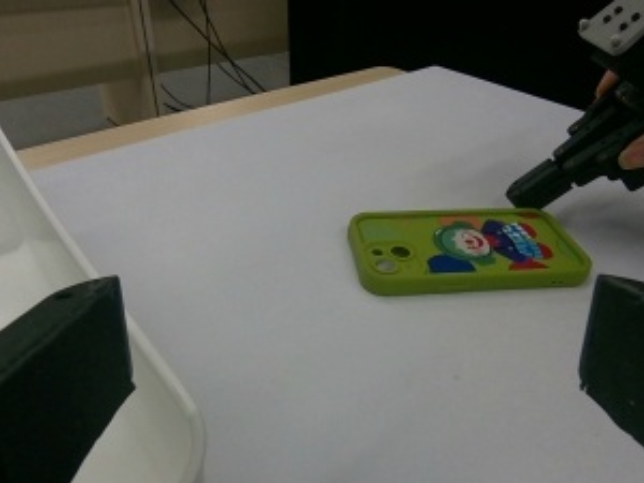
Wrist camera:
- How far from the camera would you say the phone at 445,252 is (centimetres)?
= 30.6
